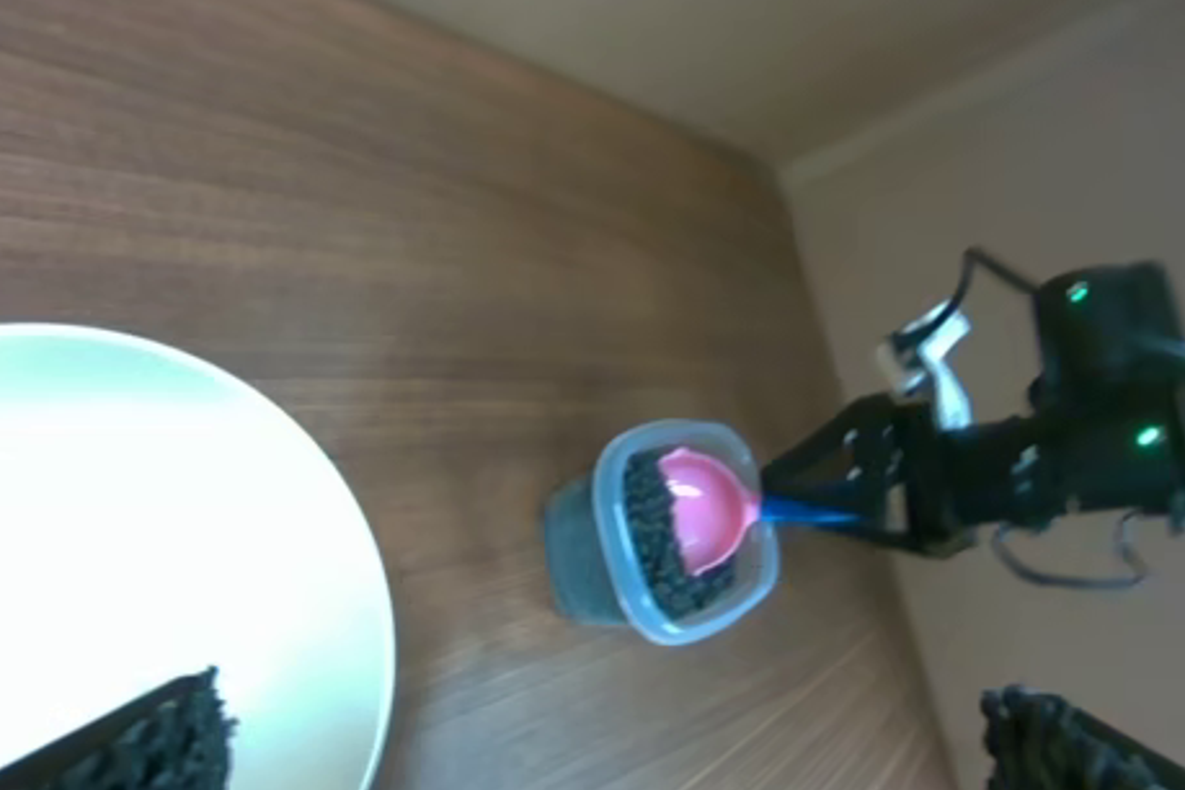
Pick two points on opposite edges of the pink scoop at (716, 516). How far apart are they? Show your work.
True span ≈ 6.4 cm
Edges: (702, 455), (726, 558)
Span in the image = √((726 - 702)² + (558 - 455)²) = 106 px
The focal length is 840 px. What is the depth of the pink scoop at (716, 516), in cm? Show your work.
Depth = focal length × true span / span in the image = 840 × 6.4 / 106 = 50.7 cm
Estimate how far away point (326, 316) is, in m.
0.406
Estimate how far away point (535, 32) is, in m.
0.575
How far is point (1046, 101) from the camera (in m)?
0.767
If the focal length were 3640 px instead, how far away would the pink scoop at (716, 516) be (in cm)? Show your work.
Depth = focal length × true span / span in the image = 3640 × 6.4 / 106 = 219.8 cm
